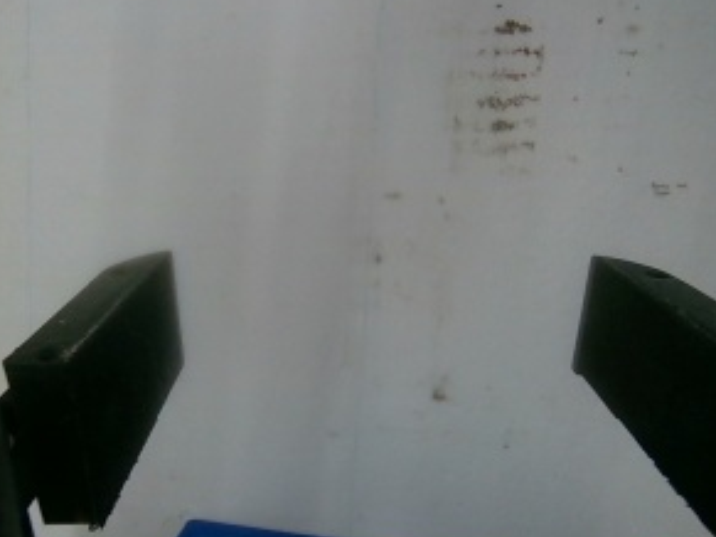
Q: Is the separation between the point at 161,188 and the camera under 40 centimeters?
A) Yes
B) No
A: A) Yes
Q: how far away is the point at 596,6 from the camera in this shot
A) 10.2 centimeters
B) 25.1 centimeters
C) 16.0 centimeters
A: B) 25.1 centimeters
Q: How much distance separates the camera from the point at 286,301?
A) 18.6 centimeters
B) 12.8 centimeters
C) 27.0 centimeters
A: C) 27.0 centimeters
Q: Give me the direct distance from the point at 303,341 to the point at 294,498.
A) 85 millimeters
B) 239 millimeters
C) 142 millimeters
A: A) 85 millimeters
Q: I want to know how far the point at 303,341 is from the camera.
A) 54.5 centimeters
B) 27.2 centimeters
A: B) 27.2 centimeters
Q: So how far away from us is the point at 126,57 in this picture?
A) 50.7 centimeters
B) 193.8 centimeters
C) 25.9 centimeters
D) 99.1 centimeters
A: C) 25.9 centimeters
